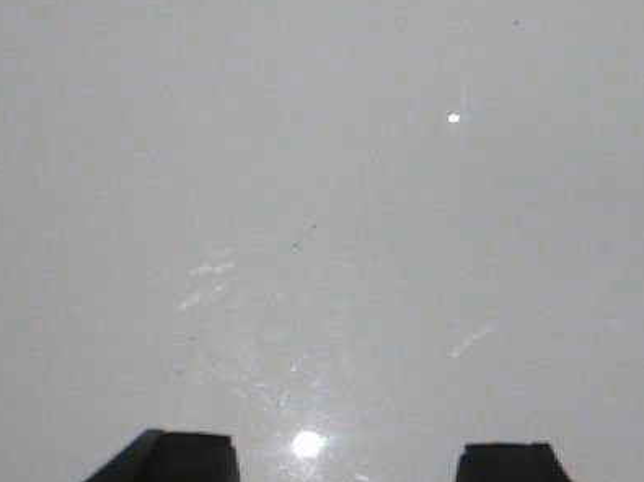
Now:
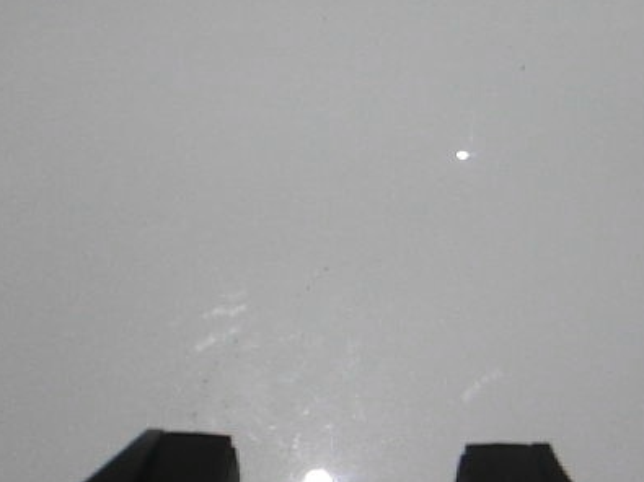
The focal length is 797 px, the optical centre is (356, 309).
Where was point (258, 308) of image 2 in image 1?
[245, 267]
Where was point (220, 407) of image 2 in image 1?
[207, 364]
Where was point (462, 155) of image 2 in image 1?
[453, 118]
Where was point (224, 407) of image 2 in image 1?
[210, 364]
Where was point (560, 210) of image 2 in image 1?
[551, 171]
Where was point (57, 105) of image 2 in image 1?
[40, 62]
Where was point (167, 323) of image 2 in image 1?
[152, 281]
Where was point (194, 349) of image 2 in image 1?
[181, 307]
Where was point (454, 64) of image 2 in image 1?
[445, 23]
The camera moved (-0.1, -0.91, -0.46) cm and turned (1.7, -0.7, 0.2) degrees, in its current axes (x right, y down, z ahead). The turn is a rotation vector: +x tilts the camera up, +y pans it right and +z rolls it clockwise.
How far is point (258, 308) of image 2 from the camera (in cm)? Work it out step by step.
Same point in image 1: (245, 267)
Lens distortion: small
Corrected for the turn = (245, 267) rotated by (-1.7, 0.7, -0.2) degrees = (255, 291)
Parallax in y = 291 - 308 = -17 px
Pixels from centre = 291 - 309 = -18 px
Depth = (focal length * move down - pixels from centre * move ahead) / parallax = (797 * (-0.91) - (-18) * (-0.46)) / (-17) = (-725.27 - 8.28) / (-17) = -733.55 / (-17) = 43.1 cm
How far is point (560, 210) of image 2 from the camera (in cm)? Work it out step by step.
Same point in image 1: (551, 171)
Lens distortion: small
Corrected for the turn = (551, 171) rotated by (-1.7, 0.7, -0.2) degrees = (560, 194)
Parallax in y = 194 - 210 = -16 px
Pixels from centre = 194 - 309 = -115 px
Depth = (focal length * move down - pixels from centre * move ahead) / parallax = (797 * (-0.91) - (-115) * (-0.46)) / (-16) = (-725.27 - 52.9) / (-16) = -778.17 / (-16) = 48.6 cm
